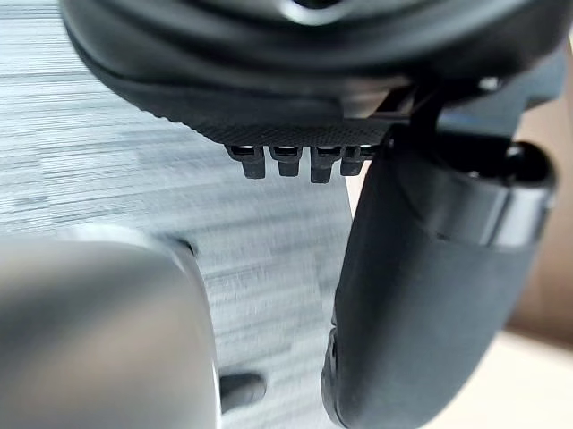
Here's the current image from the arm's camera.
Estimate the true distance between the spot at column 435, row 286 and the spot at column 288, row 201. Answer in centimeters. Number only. 57.6
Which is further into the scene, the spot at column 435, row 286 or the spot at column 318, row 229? spot at column 318, row 229
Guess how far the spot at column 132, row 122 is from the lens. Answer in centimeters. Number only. 52.4
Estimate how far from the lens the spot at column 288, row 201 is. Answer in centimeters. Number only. 61.9
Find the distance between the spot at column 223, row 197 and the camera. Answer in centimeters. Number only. 57.2
